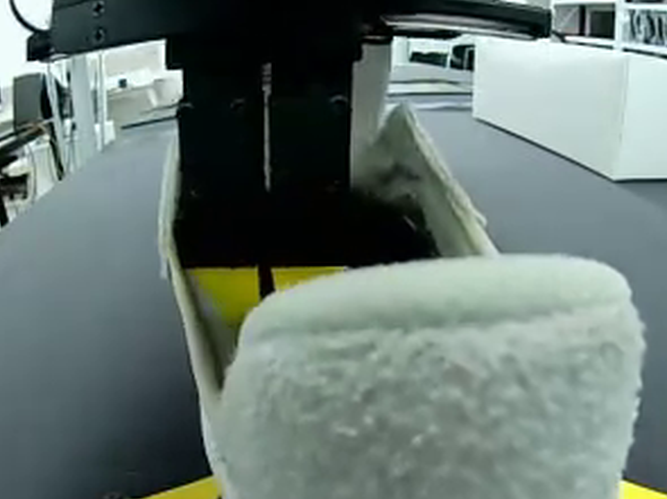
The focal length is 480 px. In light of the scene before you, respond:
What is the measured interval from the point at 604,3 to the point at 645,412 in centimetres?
460.1

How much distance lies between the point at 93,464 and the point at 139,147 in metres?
0.721

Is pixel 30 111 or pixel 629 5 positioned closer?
pixel 30 111

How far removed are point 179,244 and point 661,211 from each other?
0.415 metres

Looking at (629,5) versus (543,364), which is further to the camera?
(629,5)

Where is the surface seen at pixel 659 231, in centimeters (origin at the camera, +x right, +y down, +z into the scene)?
(26.2, -2.2, 32.2)

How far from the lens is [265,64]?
10.8 cm

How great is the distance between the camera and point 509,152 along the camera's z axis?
1.808ft

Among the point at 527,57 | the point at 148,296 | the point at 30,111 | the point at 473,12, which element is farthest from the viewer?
the point at 30,111

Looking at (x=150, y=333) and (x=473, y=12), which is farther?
(x=150, y=333)

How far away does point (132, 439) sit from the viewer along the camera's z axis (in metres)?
0.175

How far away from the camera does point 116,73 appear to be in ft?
12.829

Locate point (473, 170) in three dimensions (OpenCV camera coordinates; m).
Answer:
(0.144, -0.085, 0.478)

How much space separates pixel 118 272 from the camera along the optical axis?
0.321 m

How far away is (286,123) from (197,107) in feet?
0.075

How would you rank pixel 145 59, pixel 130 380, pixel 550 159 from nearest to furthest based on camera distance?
pixel 130 380 < pixel 550 159 < pixel 145 59

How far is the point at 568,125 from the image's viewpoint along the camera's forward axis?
1.655 ft

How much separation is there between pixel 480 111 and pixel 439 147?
0.726ft

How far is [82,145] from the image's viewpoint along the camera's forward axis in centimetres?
187.2

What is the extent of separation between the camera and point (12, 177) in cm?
318.2

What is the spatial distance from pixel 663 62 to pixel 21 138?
2.130 m

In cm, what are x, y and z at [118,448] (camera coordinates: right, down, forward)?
(-9.2, 7.8, 17.0)

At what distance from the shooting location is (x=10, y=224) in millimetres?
480
